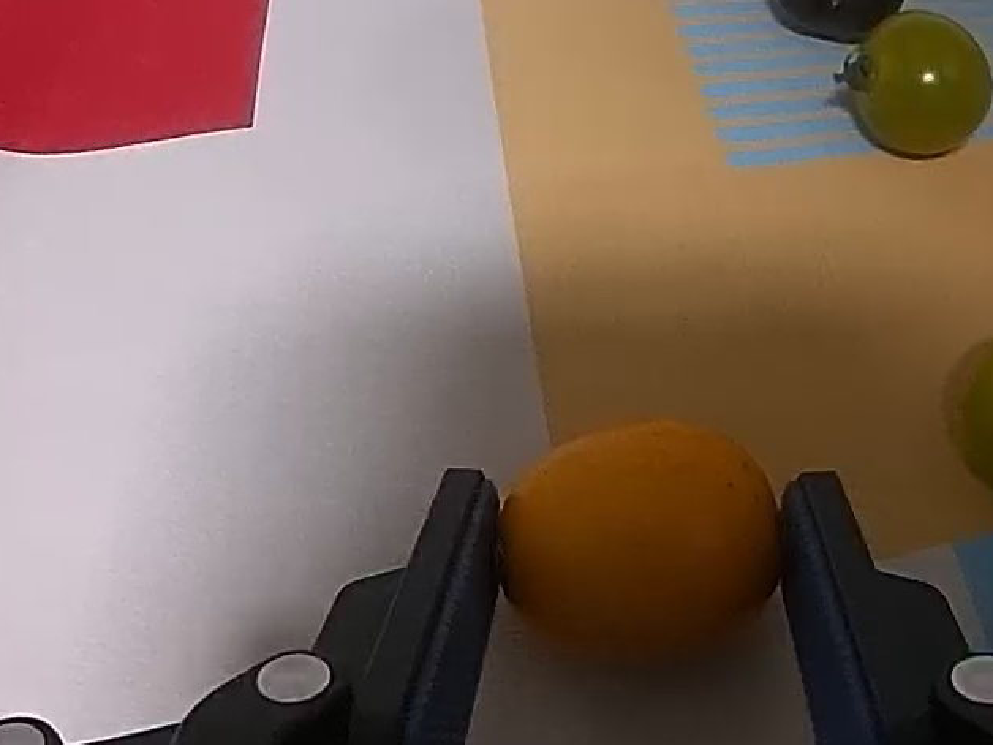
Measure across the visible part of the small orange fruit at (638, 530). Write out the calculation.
Real span ~ 2.9 cm
Edges: (632, 421), (647, 661)
Apparent span = sqrt((647 - 632)**2 + (661 - 421)**2) = 240 px
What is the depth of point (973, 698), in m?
0.073
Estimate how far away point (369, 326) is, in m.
0.153
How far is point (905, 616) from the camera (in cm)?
8.8
